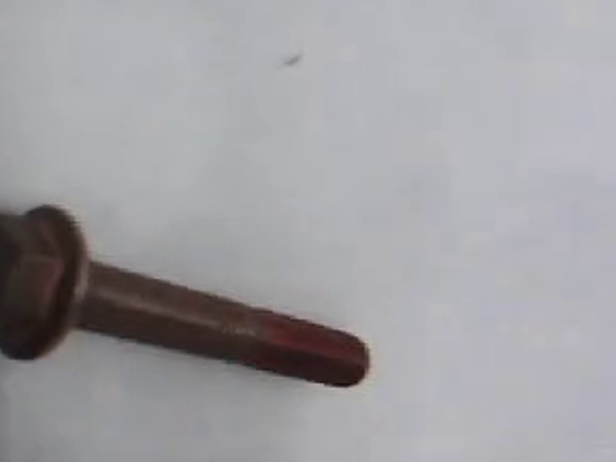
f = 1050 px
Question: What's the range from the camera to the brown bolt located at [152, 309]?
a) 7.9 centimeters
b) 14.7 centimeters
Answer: b) 14.7 centimeters

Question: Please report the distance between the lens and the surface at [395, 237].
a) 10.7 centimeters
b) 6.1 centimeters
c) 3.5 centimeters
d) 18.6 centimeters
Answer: d) 18.6 centimeters

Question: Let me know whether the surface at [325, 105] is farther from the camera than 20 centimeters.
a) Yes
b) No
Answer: b) No

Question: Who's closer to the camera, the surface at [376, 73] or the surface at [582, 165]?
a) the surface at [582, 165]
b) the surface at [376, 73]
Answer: b) the surface at [376, 73]

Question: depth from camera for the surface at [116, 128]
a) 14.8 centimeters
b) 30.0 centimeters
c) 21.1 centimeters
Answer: a) 14.8 centimeters

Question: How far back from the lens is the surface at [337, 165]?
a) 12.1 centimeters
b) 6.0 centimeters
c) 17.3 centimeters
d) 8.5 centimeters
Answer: c) 17.3 centimeters

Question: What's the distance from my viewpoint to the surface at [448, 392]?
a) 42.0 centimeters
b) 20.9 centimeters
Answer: b) 20.9 centimeters

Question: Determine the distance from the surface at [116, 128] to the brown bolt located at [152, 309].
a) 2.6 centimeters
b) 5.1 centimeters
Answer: a) 2.6 centimeters

